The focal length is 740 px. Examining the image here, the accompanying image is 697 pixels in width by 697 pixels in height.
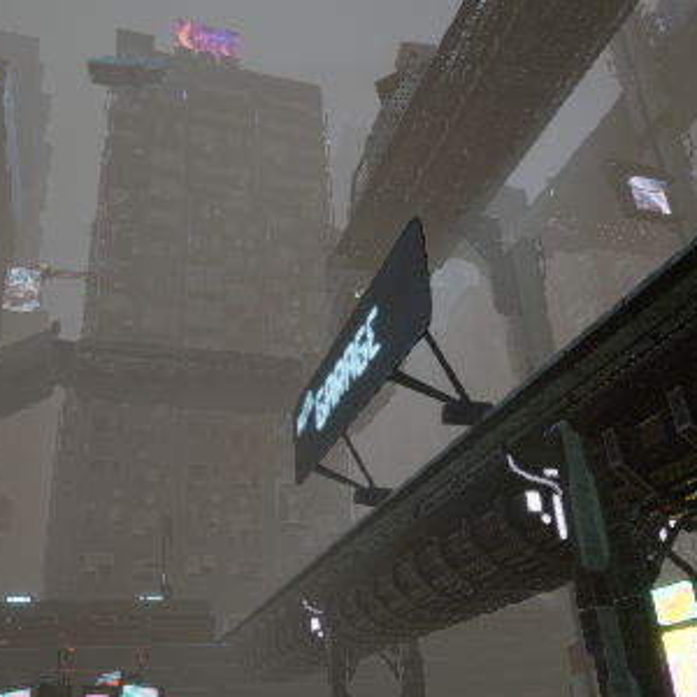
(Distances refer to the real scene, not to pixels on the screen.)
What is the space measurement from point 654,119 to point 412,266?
35696mm

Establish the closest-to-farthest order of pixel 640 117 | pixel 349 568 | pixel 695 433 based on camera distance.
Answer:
pixel 695 433 < pixel 349 568 < pixel 640 117

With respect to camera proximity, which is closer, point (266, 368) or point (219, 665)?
point (219, 665)

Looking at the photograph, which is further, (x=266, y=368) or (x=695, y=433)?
(x=266, y=368)

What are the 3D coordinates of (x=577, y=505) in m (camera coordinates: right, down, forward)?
(3.61, 2.51, 11.65)

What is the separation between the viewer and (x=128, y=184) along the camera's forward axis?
56.2 meters

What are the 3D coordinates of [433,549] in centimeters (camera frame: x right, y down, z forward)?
(179, 430, 1549)

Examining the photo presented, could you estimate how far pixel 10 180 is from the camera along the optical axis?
64965 millimetres

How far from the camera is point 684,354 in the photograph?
360 inches

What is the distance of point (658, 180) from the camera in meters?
39.0

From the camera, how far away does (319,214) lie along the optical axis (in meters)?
63.0

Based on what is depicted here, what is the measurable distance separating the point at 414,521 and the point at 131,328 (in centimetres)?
3859

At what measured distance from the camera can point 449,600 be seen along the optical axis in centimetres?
1600

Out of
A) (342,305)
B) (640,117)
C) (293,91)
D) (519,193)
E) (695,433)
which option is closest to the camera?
(695,433)

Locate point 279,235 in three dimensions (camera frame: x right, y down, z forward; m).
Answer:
(-5.37, -8.51, 58.46)

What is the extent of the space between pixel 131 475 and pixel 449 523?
3635 centimetres

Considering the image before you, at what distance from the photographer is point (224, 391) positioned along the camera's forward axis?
42.6 meters

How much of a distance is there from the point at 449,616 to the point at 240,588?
30166 mm

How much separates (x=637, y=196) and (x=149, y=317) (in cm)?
3287

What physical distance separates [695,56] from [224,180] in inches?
1363

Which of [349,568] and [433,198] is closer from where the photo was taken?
[349,568]

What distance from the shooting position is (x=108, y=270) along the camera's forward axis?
52.3 m

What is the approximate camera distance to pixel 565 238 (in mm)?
56580
